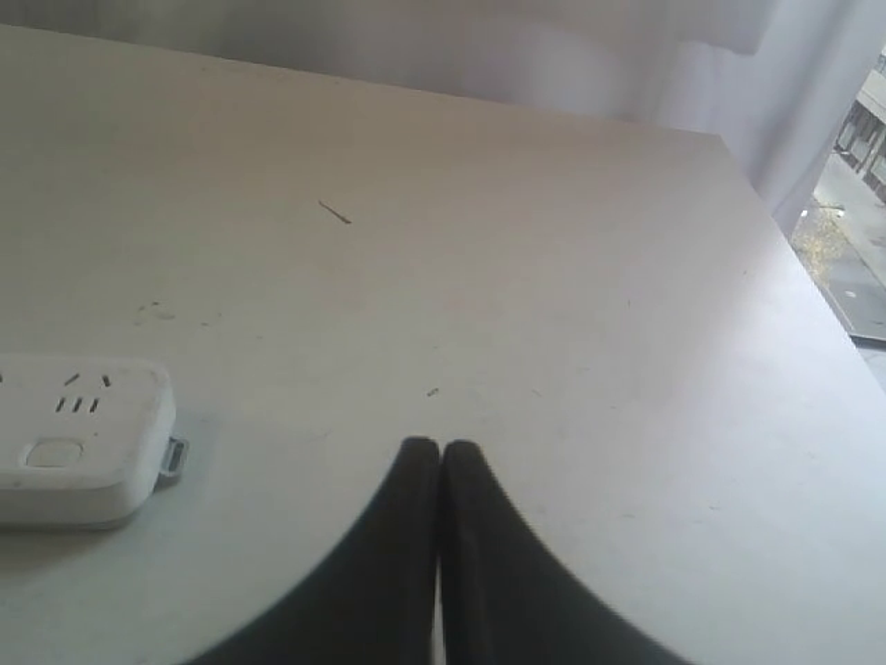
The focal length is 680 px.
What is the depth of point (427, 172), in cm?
52.1
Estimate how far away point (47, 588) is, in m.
0.238
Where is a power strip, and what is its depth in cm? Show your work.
Position in the image: (78, 438)
Edge pixels: (92, 358), (92, 527)
Size in pixels = 527 − 358 = 169 px
Physical size ≈ 6.6 cm
Distance from the camera = focal length × physical size ÷ size in pixels = 680 × 6.6 ÷ 169 = 26.6 cm
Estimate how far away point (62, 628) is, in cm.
22.8
